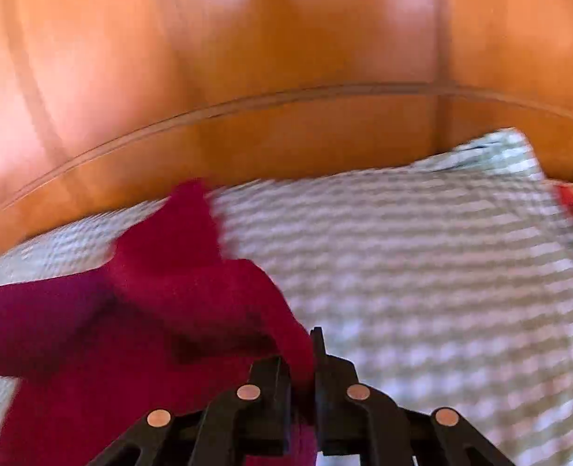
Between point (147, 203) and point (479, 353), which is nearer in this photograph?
point (479, 353)

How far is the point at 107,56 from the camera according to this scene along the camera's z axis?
1.149 ft

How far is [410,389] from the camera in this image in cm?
19.0

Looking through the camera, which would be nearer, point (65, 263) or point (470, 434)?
point (470, 434)

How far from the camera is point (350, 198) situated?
0.38 m

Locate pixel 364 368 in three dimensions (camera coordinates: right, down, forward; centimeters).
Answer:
(6.5, 11.2, 21.3)

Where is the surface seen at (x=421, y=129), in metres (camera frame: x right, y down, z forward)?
(0.216, -0.174, 0.411)

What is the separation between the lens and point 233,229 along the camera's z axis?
381 millimetres

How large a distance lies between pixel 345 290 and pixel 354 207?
0.431 ft

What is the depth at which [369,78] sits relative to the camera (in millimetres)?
370

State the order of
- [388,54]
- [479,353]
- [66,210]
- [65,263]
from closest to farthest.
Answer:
[479,353] < [388,54] < [65,263] < [66,210]

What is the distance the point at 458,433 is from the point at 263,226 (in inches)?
13.26

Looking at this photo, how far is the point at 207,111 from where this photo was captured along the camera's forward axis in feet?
1.41

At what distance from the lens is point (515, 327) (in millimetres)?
199

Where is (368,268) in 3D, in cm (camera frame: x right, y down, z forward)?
(8.6, 3.6, 29.0)

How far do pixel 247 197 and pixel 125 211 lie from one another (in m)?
0.26

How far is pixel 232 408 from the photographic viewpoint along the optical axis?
0.213ft

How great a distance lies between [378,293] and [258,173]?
12.36 inches

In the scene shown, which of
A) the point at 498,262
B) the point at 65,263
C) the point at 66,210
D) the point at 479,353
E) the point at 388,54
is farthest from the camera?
the point at 66,210

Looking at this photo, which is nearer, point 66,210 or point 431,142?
point 431,142

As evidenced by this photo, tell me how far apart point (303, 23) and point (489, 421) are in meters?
0.50

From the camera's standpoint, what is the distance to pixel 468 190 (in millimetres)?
353

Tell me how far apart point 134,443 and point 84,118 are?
1.976ft
